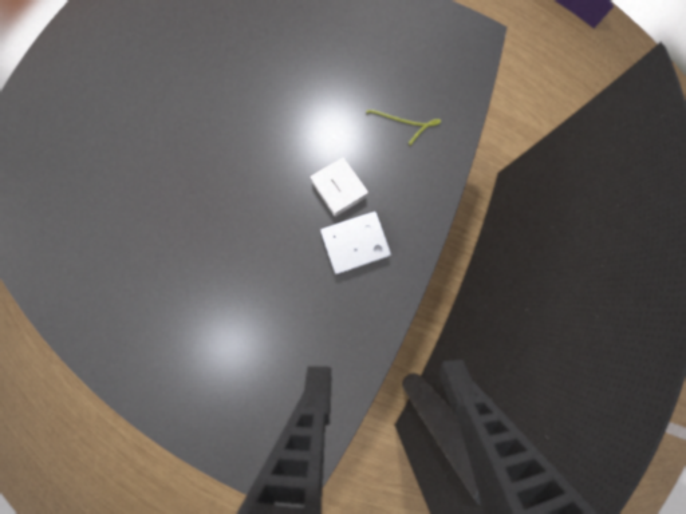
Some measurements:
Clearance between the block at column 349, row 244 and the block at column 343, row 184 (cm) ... 1.7
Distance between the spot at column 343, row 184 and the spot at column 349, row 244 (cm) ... 9.0
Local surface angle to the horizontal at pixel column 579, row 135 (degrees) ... 90
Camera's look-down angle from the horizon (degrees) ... 84
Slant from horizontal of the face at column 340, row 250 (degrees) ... 0
